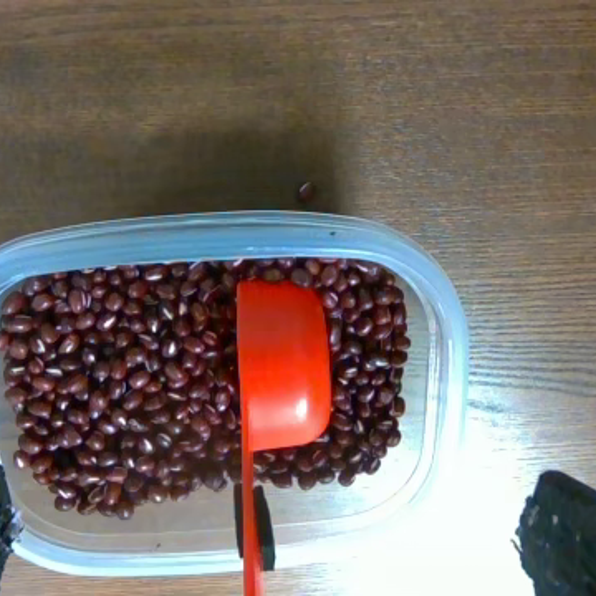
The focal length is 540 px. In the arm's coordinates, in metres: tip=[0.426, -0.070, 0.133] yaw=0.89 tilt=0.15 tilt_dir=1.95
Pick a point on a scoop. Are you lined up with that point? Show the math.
Scoop: at (282, 328)
Where the gripper would land: (257, 334)
Gap right in the picture ~ 0.009 m
Gap up in the picture ~ 0.001 m
Picture right, in the arm's axes = (cos(yaw), sin(yaw)) = (cos(0.89), sin(0.89)) = (0.629, 0.777)
Picture up, in the arm's axes = (-sin(yaw), cos(yaw)) = (-0.777, 0.629)
Move = gap right * picture right + gap up * picture up = 0.009 * (0.629, 0.777) + 0.001 * (-0.777, 0.629) = (0.005, 0.008) m
New position = tip + move = (0.426, -0.070) + (0.005, 0.008) = (0.431, -0.062) m
Distance to move = sqrt(0.005**2 + 0.008**2) = 0.009 m
Lined up (within 0.02 m)? 0.009 < 0.02, so yes
